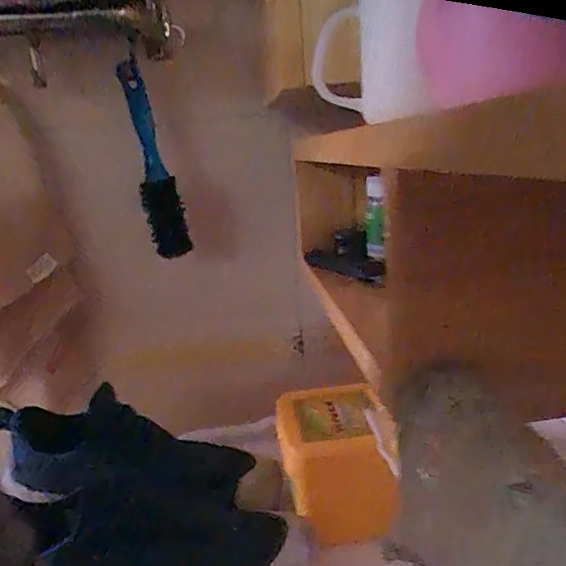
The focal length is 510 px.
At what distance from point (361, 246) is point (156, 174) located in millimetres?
270

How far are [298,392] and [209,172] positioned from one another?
35.8cm

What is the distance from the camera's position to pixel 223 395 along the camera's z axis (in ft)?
2.557

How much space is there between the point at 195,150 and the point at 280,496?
490 millimetres

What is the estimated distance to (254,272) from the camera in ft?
2.405

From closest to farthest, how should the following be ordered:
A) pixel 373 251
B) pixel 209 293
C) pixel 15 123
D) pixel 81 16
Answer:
pixel 373 251 → pixel 81 16 → pixel 15 123 → pixel 209 293

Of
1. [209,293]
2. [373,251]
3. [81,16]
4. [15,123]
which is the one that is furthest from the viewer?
[209,293]

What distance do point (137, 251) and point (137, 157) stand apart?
12.0 centimetres

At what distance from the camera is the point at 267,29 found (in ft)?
1.677

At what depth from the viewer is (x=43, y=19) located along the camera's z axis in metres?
0.570

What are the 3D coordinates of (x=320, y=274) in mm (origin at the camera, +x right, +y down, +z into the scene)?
(45, -10, 616)

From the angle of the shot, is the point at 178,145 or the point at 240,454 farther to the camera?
the point at 178,145

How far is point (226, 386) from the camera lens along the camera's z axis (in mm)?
770

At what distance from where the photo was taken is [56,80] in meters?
0.595

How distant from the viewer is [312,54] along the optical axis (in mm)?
400

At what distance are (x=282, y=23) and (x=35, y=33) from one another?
0.998 feet

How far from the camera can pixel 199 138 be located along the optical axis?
0.739 meters

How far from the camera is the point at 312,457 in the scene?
1.522 feet

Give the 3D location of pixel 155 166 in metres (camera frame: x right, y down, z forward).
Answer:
(-0.155, -0.142, 0.626)

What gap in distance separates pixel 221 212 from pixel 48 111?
0.834ft

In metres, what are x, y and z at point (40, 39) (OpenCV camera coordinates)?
(-0.274, -0.275, 0.579)

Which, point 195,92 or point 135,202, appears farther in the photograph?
point 195,92

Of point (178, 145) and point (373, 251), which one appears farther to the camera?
point (178, 145)
